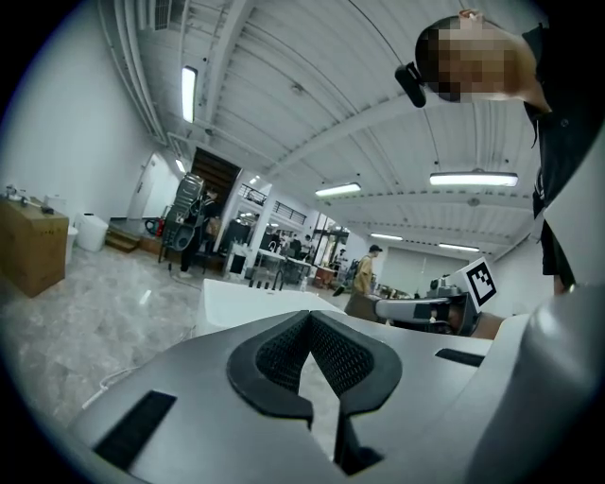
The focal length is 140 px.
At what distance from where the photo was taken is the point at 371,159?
2.03m

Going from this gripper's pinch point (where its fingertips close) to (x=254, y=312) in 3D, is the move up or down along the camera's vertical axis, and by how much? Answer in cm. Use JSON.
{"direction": "down", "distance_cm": 51.3}

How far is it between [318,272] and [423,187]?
4.12m

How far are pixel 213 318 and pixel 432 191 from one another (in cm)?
349.2

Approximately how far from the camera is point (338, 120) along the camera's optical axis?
1.56 meters

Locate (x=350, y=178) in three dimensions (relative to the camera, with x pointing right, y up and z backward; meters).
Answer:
(0.913, 1.329, -2.798)

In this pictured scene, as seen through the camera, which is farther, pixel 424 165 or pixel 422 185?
pixel 422 185

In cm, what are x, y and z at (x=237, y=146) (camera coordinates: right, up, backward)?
(-157.2, 215.5, -273.3)

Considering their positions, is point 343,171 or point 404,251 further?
point 404,251

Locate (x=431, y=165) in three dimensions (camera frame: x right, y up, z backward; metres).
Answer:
(1.845, 1.118, -1.569)

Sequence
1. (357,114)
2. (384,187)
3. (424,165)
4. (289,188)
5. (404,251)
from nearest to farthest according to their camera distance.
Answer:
(357,114) < (424,165) < (384,187) < (289,188) < (404,251)

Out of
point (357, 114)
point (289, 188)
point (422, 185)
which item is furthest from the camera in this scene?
point (289, 188)

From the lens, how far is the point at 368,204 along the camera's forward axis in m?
3.30

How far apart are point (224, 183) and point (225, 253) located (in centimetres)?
210.3

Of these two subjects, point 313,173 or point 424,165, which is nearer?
point 424,165

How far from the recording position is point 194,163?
2.99 m

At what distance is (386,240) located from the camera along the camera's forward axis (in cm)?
488.8

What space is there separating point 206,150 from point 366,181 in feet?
12.95

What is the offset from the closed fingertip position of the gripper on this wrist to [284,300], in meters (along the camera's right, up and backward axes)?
(-0.261, -0.604, -1.407)

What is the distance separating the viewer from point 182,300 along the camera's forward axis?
1.45 m

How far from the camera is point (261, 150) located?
273.1 centimetres

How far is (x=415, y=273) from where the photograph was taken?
424.2 centimetres

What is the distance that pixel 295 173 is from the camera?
329.8 centimetres

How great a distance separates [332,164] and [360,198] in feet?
4.26

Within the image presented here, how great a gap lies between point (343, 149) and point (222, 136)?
99.71 inches

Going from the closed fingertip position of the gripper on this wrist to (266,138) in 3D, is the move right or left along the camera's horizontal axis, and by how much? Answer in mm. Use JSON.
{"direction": "left", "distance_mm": 774}

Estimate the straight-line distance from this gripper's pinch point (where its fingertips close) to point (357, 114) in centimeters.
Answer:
212.5
